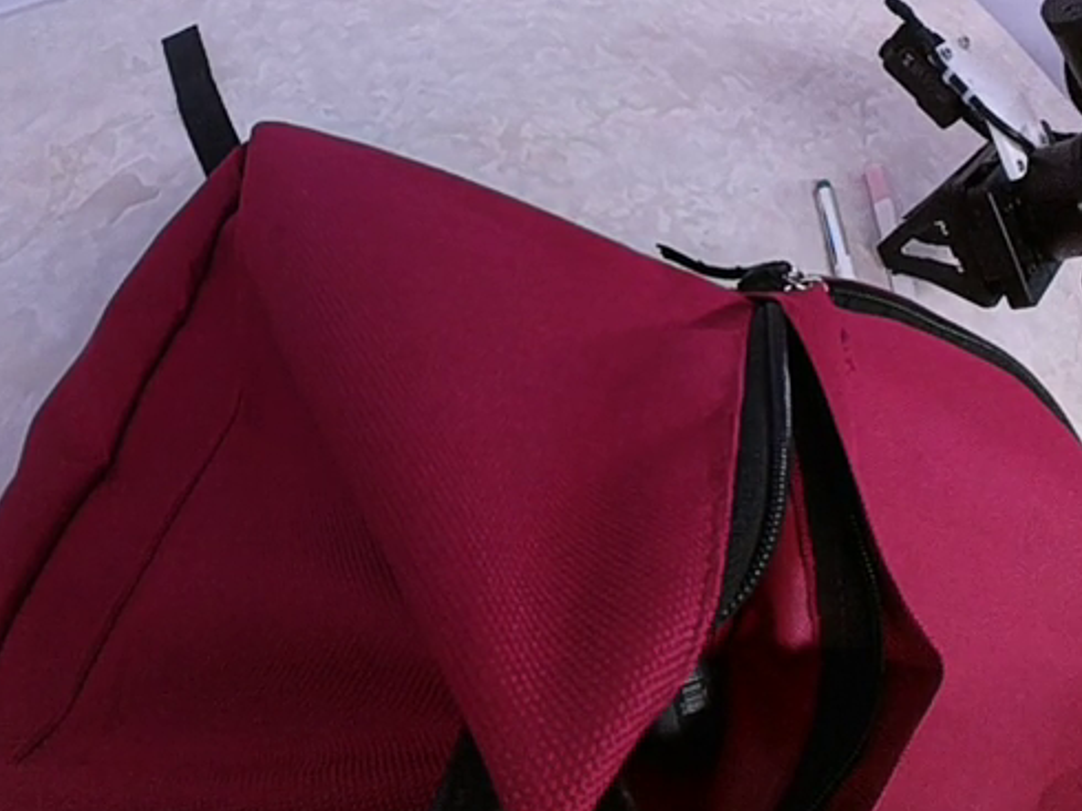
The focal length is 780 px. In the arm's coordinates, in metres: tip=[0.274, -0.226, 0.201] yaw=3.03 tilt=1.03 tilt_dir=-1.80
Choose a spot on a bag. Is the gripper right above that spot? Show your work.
Bag: pixel (431, 527)
Spot straight below the gripper: (427, 751)
Offset right in the picture ≈ -0.013 m
Offset up in the picture ≈ 0.025 m
Picture right, in the arm's axes = (cos(yaw), sin(yaw)) = (cos(3.03), sin(3.03)) = (-0.994, 0.111)
Picture up, in the arm's axes = (-sin(yaw), cos(yaw)) = (-0.111, -0.994)
Move = offset right · picture right + offset up · picture up = -0.013 · (-0.994, 0.111) + 0.025 · (-0.111, -0.994) = (0.010, -0.026) m
New position = tip + move = (0.274, -0.226) + (0.010, -0.026) = (0.284, -0.252) m
Length of the move = √(0.010² + (-0.026)²) = 0.028 m
Lined up (within 0.02 m)? 0.028 ≥ 0.02, so no
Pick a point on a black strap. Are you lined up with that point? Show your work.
Black strap: pixel (199, 104)
Spot straight below the gripper: (427, 751)
Offset right in the picture ≈ -0.140 m
Offset up in the picture ≈ 0.311 m
Picture right, in the arm's axes = (cos(yaw), sin(yaw)) = (cos(3.03), sin(3.03)) = (-0.994, 0.111)
Picture up, in the arm's axes = (-sin(yaw), cos(yaw)) = (-0.111, -0.994)
Move = offset right · picture right + offset up · picture up = -0.140 · (-0.994, 0.111) + 0.311 · (-0.111, -0.994) = (0.105, -0.325) m
New position = tip + move = (0.274, -0.226) + (0.105, -0.325) = (0.379, -0.551) m
Length of the move = √(0.105² + (-0.325)²) = 0.342 m
Lined up (within 0.02 m)? 0.342 ≥ 0.02, so no
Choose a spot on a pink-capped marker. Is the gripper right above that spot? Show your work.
Pink-capped marker: pixel (882, 199)
Spot straight below the gripper: (427, 751)
Offset right in the picture ≈ 0.271 m
Offset up in the picture ≈ 0.298 m
Picture right, in the arm's axes = (cos(yaw), sin(yaw)) = (cos(3.03), sin(3.03)) = (-0.994, 0.111)
Picture up, in the arm's axes = (-sin(yaw), cos(yaw)) = (-0.111, -0.994)
Move = offset right · picture right + offset up · picture up = 0.271 · (-0.994, 0.111) + 0.298 · (-0.111, -0.994) = (-0.302, -0.266) m
New position = tip + move = (0.274, -0.226) + (-0.302, -0.266) = (-0.028, -0.492) m
Length of the move = √((-0.302)² + (-0.266)²) = 0.402 m
Lined up (within 0.02 m)? 0.402 ≥ 0.02, so no
